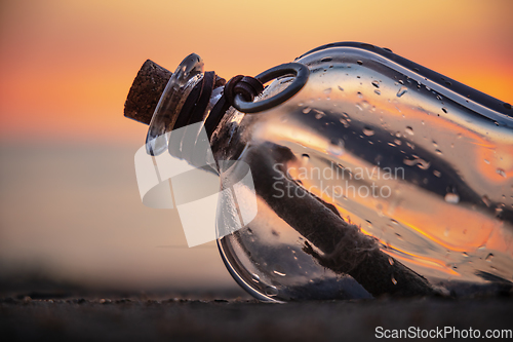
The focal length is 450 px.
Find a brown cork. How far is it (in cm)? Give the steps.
Position in the image: (146, 91)
Endpoints: (133, 119), (158, 65)
Span in pixels = sqrt((158 - 133)^2 + (119 - 65)^2) = 60 px
True span: about 1.9 cm
Depth = focal length * true span / span in pixels = 450 * 1.9 / 60 = 14.2 cm
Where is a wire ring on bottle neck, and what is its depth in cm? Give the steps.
Position in the image: (279, 97)
Endpoints: (238, 110), (307, 67)
Span in pixels = sqrt((307 - 238)^2 + (110 - 67)^2) = 81 px
True span: about 2.3 cm
Depth = focal length * true span / span in pixels = 450 * 2.3 / 81 = 12.8 cm
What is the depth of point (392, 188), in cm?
12.8
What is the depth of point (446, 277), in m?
0.12
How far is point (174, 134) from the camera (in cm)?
13.0
